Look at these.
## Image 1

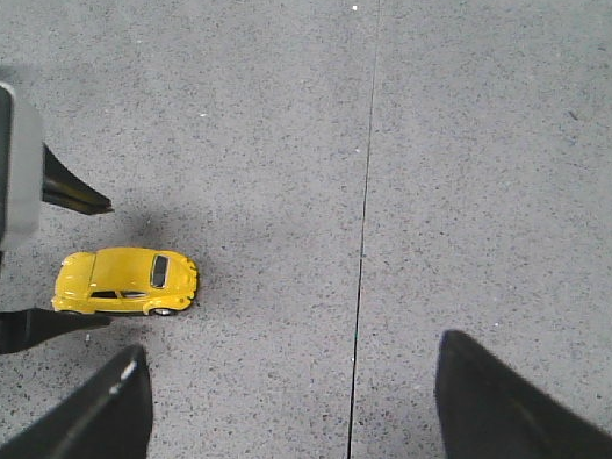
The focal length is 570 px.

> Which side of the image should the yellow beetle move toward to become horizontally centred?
right
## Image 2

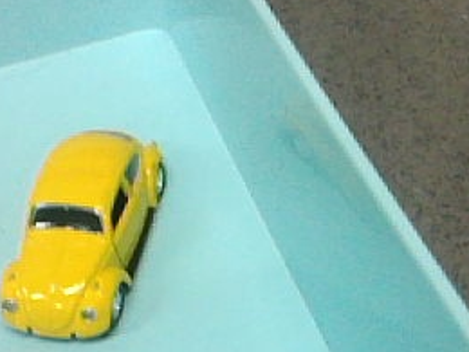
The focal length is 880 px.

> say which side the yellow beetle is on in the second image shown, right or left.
left
